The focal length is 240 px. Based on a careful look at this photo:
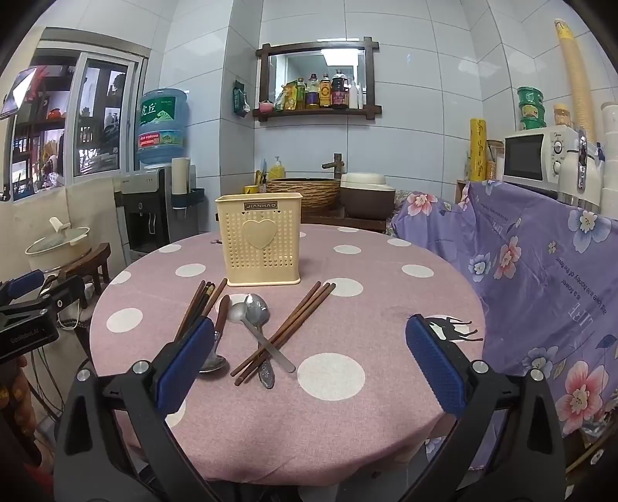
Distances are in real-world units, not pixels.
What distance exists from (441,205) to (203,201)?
1.155m

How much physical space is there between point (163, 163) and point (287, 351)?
1.112 metres

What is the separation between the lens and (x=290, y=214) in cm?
38.0

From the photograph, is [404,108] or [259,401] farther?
[404,108]

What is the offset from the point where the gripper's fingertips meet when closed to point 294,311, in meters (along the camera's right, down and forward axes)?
(-0.022, 0.054, 0.208)

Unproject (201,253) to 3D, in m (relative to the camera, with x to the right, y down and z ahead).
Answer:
(-0.277, 0.011, 0.567)

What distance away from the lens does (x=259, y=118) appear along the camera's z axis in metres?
1.321

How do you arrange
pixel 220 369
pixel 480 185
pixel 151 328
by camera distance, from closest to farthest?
pixel 220 369 → pixel 151 328 → pixel 480 185

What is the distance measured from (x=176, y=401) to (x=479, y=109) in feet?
5.744

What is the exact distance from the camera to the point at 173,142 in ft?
3.059

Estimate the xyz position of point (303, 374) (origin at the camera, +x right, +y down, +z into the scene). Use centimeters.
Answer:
(-0.7, 13.3, 22.8)

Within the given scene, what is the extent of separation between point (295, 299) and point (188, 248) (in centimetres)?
40.1

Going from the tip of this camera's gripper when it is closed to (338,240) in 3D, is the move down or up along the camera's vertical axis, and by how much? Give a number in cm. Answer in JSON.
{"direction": "up", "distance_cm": 6.1}

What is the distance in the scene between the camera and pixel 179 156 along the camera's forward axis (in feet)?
3.371

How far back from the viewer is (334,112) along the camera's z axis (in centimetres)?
120.1

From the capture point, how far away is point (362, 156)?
1.308 m

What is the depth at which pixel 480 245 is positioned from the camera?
862mm

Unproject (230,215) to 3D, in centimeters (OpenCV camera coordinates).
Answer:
(-12.8, -5.5, 36.6)

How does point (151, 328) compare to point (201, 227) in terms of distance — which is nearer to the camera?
point (151, 328)

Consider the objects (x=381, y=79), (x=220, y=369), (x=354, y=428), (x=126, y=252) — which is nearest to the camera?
(x=354, y=428)

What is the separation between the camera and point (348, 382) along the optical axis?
0.215 metres

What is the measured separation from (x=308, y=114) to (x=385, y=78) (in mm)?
533

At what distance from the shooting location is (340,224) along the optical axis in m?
0.982

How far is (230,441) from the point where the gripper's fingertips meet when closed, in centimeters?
14.3

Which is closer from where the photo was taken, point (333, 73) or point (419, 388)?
point (419, 388)

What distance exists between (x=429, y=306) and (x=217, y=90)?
127.5cm

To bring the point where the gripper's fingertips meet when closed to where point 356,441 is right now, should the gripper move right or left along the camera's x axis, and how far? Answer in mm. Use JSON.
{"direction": "right", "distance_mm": 38}
